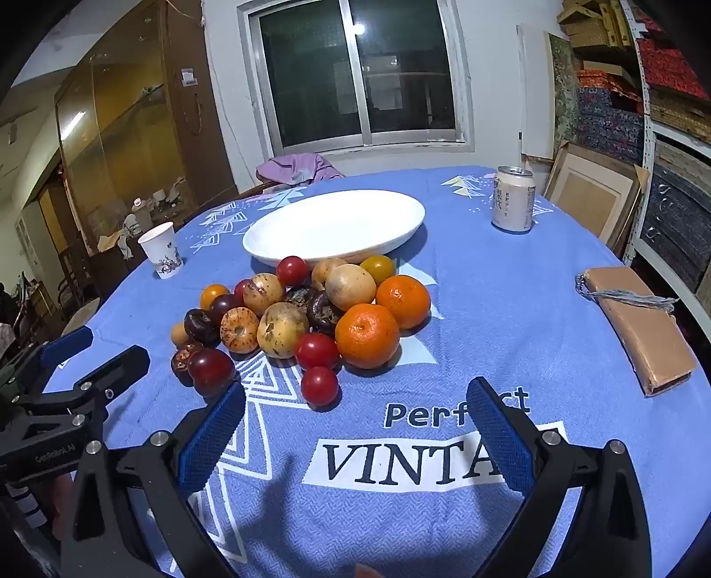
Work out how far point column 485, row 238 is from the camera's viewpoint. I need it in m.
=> Approximately 0.337 m.
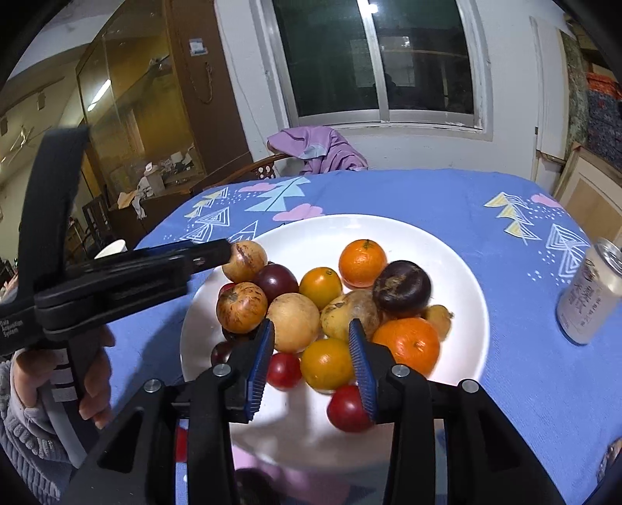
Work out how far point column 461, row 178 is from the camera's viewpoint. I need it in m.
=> Approximately 0.371 m.
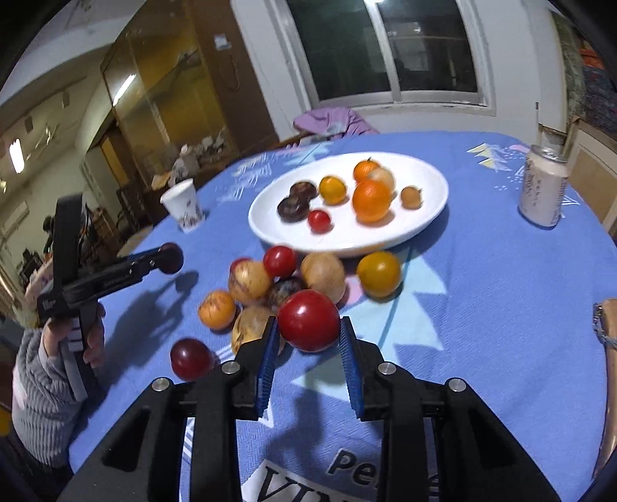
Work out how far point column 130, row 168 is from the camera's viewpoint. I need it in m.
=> Approximately 2.842 m.
